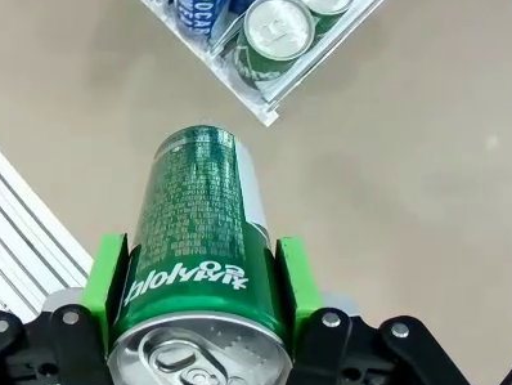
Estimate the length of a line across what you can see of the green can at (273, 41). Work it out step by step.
Physical size: about 4.9 cm
Edges: (245, 15), (294, 61)
Apparent size = sqrt((294 - 245)^2 + (61 - 15)^2) = 67 px
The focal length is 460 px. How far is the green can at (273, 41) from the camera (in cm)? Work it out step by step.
Distance from the camera = focal length * physical size / apparent size = 460 * 4.9 / 67 = 33.6 cm
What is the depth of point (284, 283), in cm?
12.1
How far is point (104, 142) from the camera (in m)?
0.459
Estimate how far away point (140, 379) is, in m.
0.102
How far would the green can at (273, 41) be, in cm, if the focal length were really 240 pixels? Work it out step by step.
Distance from the camera = focal length * physical size / apparent size = 240 * 4.9 / 67 = 17.6 cm
